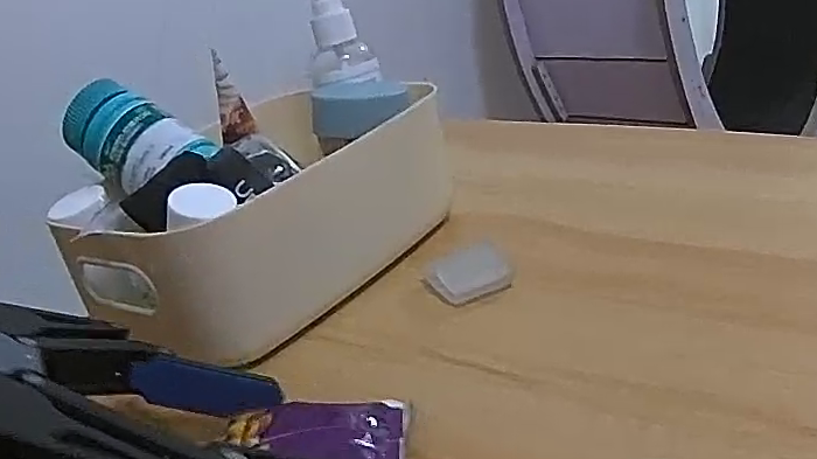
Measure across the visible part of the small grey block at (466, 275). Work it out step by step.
True span ≈ 3.7 cm
Endpoints: (432, 288), (507, 260)
Apparent span = √((507 − 432)² + (288 − 260)²) = 80 px
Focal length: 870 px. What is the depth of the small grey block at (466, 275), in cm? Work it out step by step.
Depth = focal length × true span ÷ apparent span = 870 × 3.7 ÷ 80 = 40.2 cm
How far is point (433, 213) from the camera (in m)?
0.461
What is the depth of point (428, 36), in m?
1.310
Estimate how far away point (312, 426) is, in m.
0.287
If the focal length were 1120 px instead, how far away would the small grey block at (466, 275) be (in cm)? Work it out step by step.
Depth = focal length × true span ÷ apparent span = 1120 × 3.7 ÷ 80 = 51.8 cm
